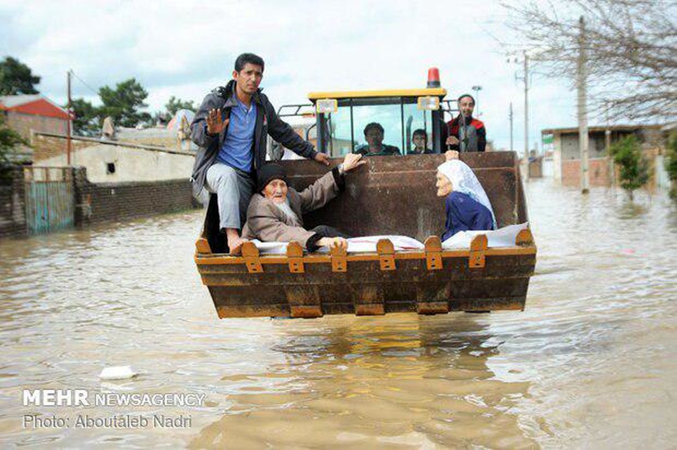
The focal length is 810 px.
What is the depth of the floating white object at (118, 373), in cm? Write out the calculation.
Opposite edges: (98, 375), (137, 373)
True size ≈ 27.1 cm
Apparent size = sqrt((137 - 98)^2 + (375 - 373)^2) = 39 px
Distance from the camera = focal length * true size / apparent size = 810 * 27.1 / 39 = 562.8 cm
